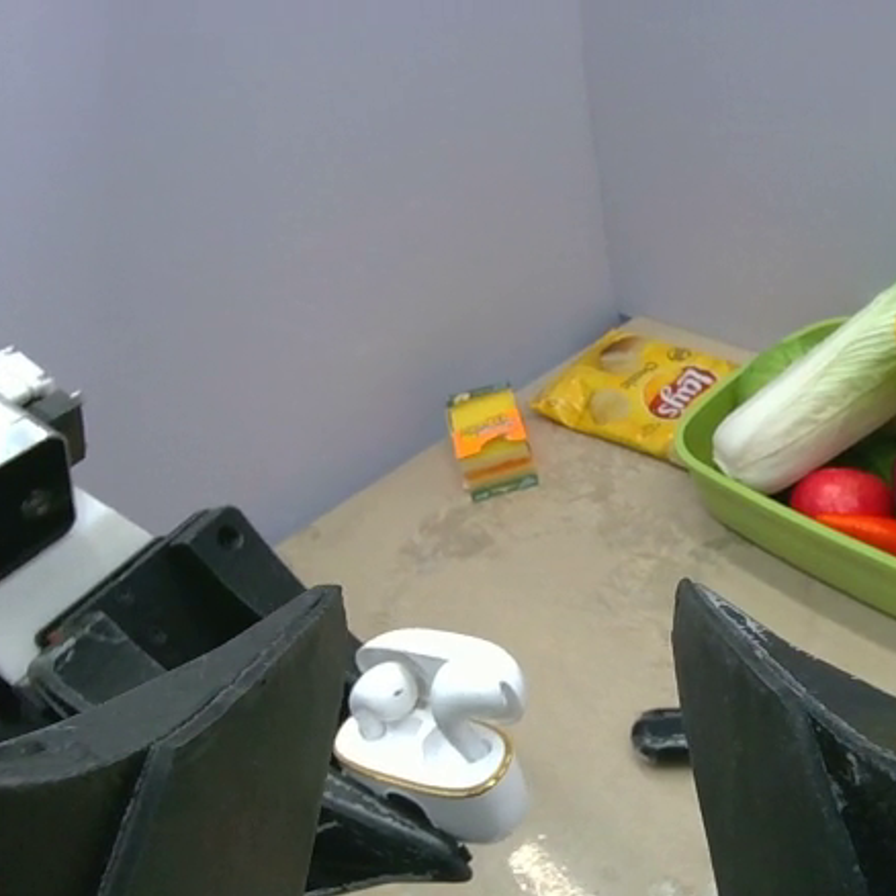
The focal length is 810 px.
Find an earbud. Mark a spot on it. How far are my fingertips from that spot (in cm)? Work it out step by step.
Where the fingertips would meet: at (505, 600), depth ~ 14.9 cm
Earbud: at (385, 694), depth ~ 21.1 cm
Ahead = object depth - fingertip depth = 21.1 - 14.9 = 6.2 cm
Right of the fingertips ~ -3.2 cm
Down from the fingertips ~ 3.2 cm
Distance = sqrt(ahead**2 + right**2 + down**2) = sqrt(6.2**2 + (-3.2)**2 + 3.2**2) = 7.7 cm
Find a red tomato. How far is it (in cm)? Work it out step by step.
Position in the image: (835, 489)
Edge pixels: (792, 493), (890, 493)
Size in the image = 890 - 792 = 98 px
True size ~ 6.9 cm
Depth = focal length * true size / size in the image = 810 * 6.9 / 98 = 57.0 cm
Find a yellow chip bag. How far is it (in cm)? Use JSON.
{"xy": [626, 393], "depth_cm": 84.7}
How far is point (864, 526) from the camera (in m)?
0.563
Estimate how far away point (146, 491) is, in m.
0.746
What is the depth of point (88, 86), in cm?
60.3
